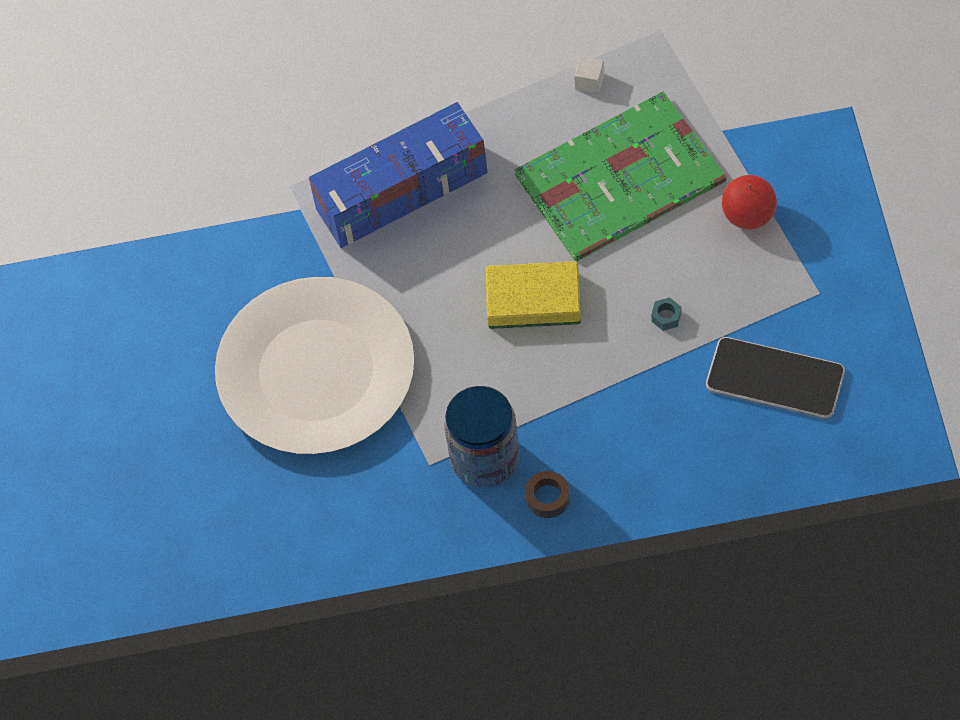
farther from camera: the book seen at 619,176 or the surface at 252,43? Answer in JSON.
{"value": "surface at 252,43"}
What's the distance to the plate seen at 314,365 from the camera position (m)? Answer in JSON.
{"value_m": 3.26}
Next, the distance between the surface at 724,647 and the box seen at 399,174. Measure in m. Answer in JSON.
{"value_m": 0.73}
